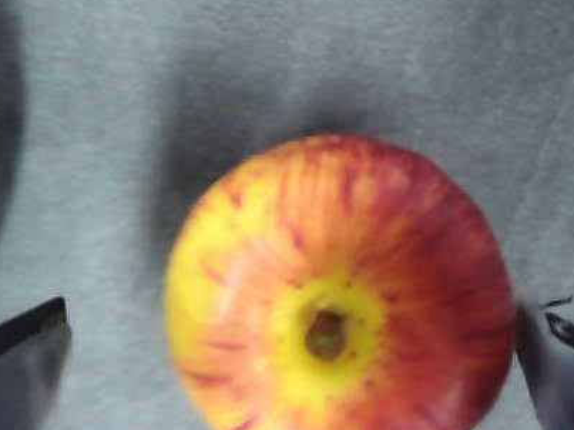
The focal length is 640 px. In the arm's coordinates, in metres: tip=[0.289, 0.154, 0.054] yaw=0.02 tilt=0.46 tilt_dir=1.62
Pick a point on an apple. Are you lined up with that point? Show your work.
Apple: at (336, 309)
Spot straight below the gripper: (298, 317)
Error right in the image ≈ 0.007 m
Error up in the image ≈ 0.003 m
Image right, in the arm's axes = (cos(yaw), sin(yaw)) = (cos(0.02), sin(0.02)) = (1.000, 0.020)
Image up, in the arm's axes = (-sin(yaw), cos(yaw)) = (-0.020, 1.000)
Move = error right × image right + error up × image up = 0.007 × (1.000, 0.020) + 0.003 × (-0.020, 1.000) = (0.007, 0.003) m
Goal = tip + move = (0.289, 0.154) + (0.007, 0.003) = (0.296, 0.157) m
Length of the move = √(0.007² + 0.003²) = 0.008 m
Lined up (within 0.02 m)? 0.008 < 0.02, so yes
